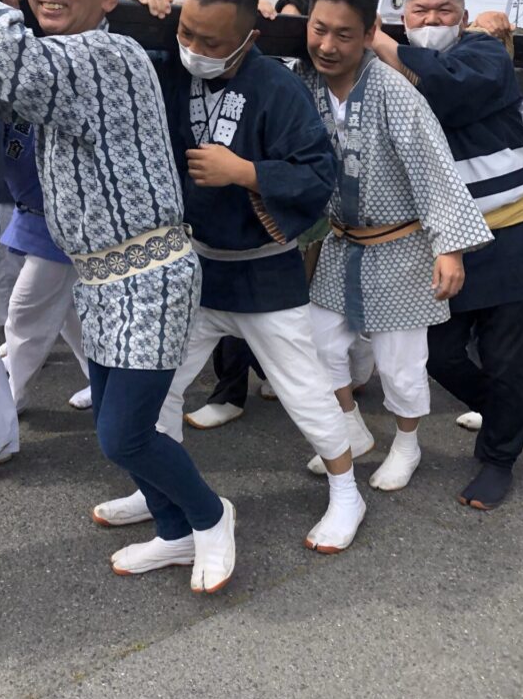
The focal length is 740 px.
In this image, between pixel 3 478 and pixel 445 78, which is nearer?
pixel 445 78

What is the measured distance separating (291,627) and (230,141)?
1356 millimetres

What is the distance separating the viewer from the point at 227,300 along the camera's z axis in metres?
2.25

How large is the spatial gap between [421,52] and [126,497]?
181 cm

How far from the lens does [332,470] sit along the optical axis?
245 cm

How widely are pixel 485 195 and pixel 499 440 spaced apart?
891mm

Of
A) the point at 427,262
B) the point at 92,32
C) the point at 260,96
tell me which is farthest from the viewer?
the point at 427,262

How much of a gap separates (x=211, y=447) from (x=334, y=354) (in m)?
0.77

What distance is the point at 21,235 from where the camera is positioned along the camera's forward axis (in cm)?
299

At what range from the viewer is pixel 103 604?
2.13 m

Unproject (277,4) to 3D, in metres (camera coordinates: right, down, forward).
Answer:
(0.08, -1.73, 3.64)

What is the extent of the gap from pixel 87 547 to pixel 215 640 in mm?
602

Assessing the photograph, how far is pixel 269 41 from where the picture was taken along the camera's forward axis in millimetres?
2394

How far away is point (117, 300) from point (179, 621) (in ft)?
2.99

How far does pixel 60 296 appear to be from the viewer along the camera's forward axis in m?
3.08

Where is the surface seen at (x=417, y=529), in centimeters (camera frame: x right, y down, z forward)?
(52, 60, 256)

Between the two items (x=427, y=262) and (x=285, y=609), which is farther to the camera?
(x=427, y=262)

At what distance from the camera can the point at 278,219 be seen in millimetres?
2037

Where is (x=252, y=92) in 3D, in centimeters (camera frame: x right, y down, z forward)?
(-3, -73, 206)

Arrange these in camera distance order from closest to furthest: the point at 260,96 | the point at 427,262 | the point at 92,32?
the point at 92,32 < the point at 260,96 < the point at 427,262

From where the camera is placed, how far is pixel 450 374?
2800 mm

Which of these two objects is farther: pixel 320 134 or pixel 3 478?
pixel 3 478

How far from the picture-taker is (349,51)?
2241mm
